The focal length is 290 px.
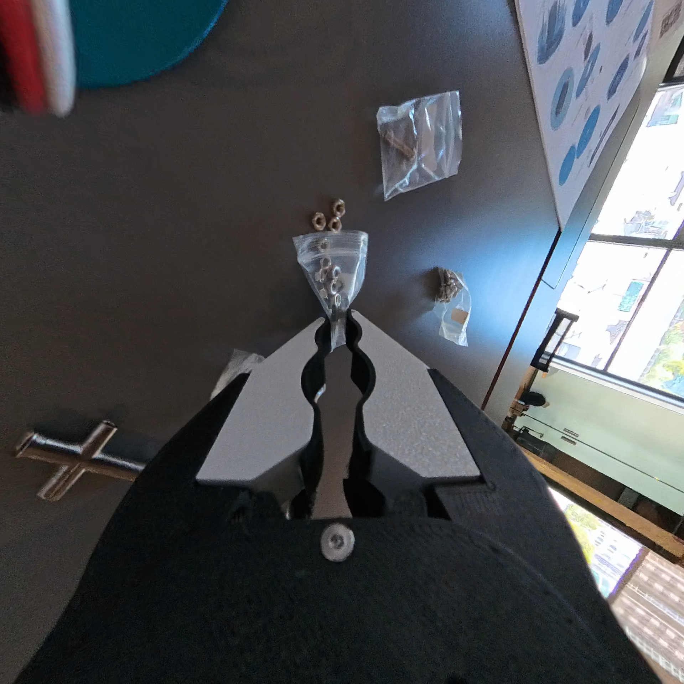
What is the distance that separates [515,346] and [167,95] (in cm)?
45.8

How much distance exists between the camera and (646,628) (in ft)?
7.76

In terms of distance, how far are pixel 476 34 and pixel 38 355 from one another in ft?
0.80

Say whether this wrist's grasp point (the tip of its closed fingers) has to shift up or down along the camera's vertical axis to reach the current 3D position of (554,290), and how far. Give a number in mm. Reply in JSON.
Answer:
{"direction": "up", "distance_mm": 68}

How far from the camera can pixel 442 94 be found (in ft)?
0.50

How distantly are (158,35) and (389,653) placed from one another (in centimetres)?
13.8

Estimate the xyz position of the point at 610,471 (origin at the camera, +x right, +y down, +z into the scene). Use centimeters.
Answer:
(432.7, 209.3, 462.6)

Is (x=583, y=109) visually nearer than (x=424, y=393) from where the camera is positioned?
No

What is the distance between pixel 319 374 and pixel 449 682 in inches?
3.26

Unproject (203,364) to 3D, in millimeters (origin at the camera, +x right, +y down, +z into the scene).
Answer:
(-58, 9, 119)

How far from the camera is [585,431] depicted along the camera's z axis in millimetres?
4812

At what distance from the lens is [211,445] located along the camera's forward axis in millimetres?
72

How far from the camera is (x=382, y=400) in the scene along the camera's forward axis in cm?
8.5

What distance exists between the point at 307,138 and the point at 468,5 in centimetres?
11.8

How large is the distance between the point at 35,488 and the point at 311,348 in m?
0.10

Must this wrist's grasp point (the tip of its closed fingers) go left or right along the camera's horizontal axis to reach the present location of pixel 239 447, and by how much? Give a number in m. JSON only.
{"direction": "left", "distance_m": 0.024}

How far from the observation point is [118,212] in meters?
0.09

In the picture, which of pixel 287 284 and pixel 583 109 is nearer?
pixel 287 284

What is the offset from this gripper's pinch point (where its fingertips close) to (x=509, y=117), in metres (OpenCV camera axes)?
(0.119, -0.144, 0.048)

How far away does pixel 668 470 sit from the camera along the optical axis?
405.8cm

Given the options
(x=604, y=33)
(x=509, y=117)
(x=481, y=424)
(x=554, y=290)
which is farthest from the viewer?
(x=554, y=290)

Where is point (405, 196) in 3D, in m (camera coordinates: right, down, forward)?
(0.036, -0.082, 0.162)

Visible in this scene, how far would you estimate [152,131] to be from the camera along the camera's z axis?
0.08 metres

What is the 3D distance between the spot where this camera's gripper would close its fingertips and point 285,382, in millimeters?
69

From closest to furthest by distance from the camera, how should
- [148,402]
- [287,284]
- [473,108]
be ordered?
[148,402] → [287,284] → [473,108]

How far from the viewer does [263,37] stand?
9.3 cm

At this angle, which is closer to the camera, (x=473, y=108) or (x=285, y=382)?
(x=285, y=382)
